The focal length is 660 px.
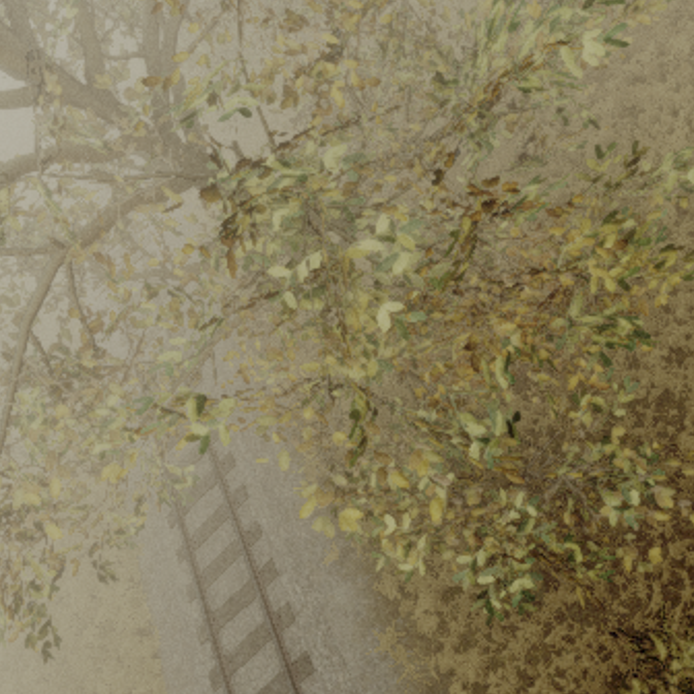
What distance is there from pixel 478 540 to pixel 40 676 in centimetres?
1544

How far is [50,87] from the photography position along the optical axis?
22.1 feet

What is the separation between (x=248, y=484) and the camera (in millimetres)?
15280

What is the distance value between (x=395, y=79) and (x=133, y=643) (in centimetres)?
1454

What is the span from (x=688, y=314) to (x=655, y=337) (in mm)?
680

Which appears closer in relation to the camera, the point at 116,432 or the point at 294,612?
the point at 116,432

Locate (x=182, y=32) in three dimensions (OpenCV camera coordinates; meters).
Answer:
(-5.03, -9.63, 20.36)

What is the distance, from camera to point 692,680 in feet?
23.7

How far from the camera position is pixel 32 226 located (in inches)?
482

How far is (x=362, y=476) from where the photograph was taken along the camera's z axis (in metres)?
9.68

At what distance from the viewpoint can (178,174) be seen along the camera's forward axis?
7887 millimetres

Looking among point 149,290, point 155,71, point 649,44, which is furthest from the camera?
point 649,44

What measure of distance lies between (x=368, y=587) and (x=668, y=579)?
5.33 m

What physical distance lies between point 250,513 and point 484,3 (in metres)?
11.2

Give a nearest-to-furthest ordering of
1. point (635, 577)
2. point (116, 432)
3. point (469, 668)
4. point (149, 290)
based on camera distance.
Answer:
point (116, 432) → point (149, 290) → point (635, 577) → point (469, 668)

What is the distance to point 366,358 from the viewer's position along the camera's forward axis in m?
6.62

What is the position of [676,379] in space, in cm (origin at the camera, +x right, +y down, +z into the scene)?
(525, 52, 1051)

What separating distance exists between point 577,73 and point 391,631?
939 centimetres

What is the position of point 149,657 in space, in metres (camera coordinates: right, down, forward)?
(-4.54, 7.17, 15.16)

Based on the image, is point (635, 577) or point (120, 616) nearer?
point (635, 577)

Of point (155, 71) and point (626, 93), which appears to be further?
point (626, 93)

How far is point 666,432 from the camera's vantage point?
35.2ft

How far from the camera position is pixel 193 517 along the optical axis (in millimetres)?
16033
